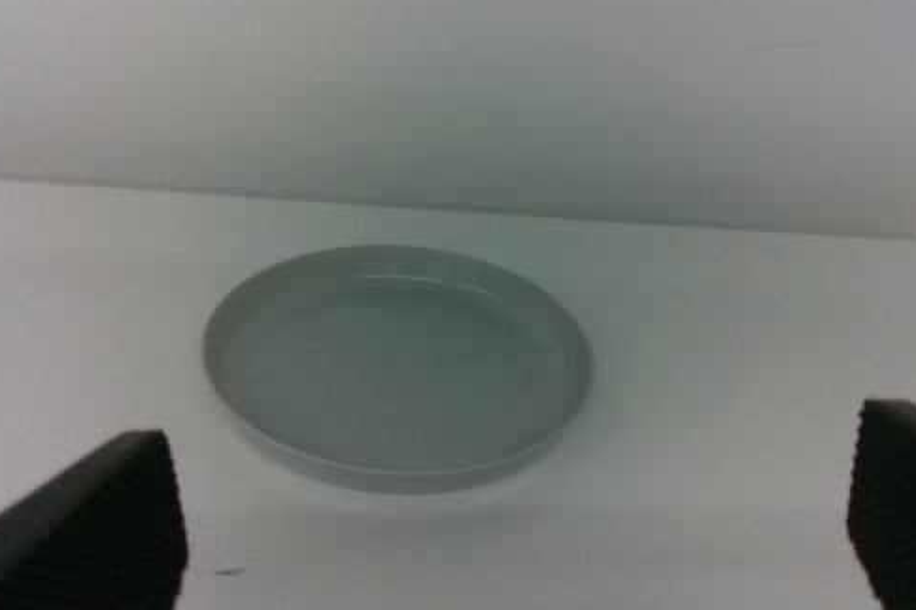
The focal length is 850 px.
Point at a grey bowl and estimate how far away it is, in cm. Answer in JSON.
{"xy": [397, 357], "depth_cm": 43.4}
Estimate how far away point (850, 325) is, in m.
0.52
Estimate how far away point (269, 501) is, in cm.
34.1
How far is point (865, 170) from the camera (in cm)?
66.7
